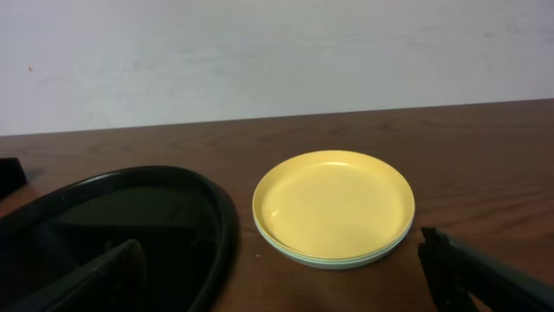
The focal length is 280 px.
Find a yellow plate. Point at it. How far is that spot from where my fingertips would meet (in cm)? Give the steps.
Where the fingertips would meet: pixel (273, 258), depth ≈ 9.5 cm
Yellow plate: pixel (333, 203), depth ≈ 35.5 cm
Ahead = object depth − fingertip depth = 35.5 − 9.5 = 26.0 cm
Right of the fingertips ≈ 7.5 cm
Down from the fingertips ≈ 2.6 cm
Distance = √(ahead² + right² + down²) = √(26.0² + 7.5² + 2.6²) = 27.2 cm
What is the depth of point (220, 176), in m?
0.451
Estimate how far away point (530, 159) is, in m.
0.388
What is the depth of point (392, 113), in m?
0.576
